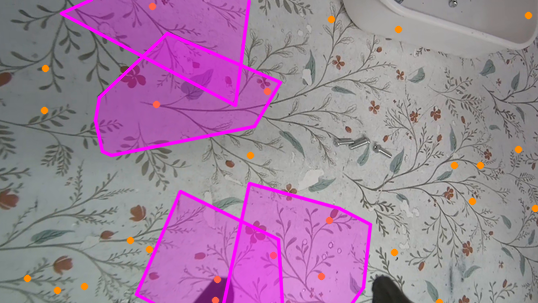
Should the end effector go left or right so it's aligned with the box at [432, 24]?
Right
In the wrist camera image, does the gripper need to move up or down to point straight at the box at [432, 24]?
Up
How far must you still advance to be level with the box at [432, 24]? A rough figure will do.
Roughly 8 inches
